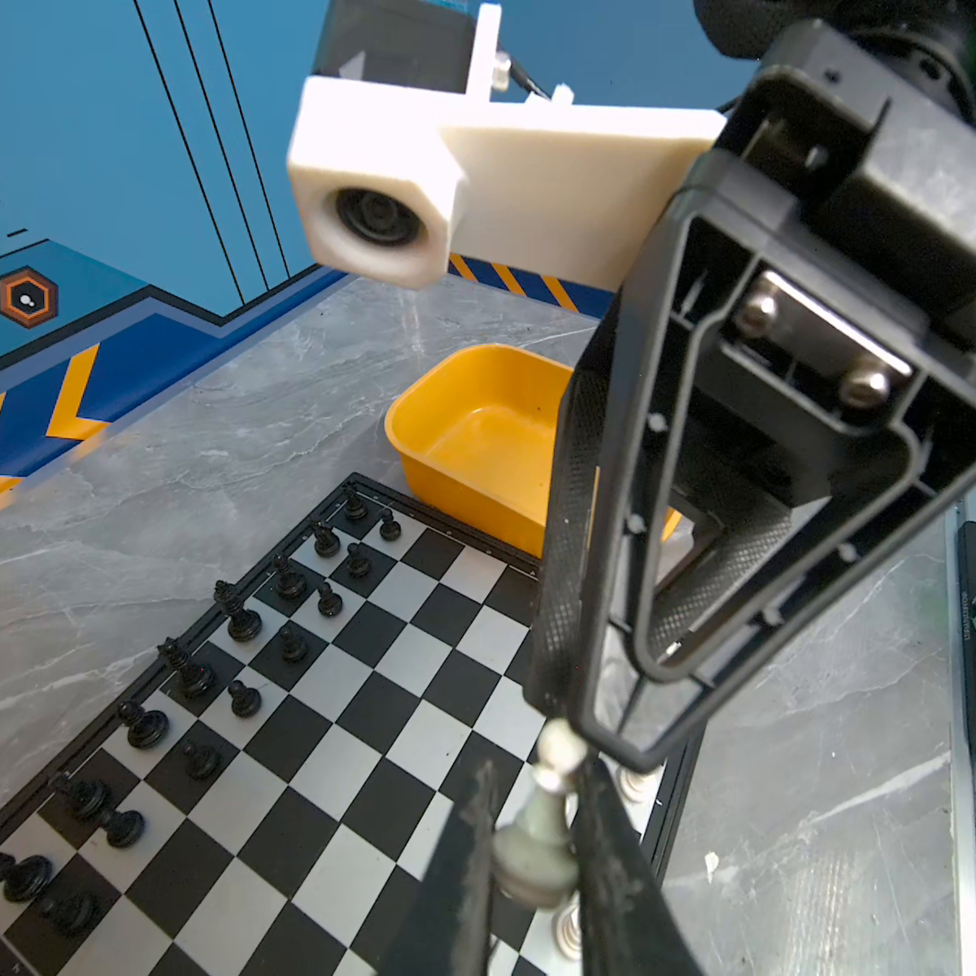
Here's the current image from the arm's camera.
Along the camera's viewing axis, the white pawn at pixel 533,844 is 0.085m out.
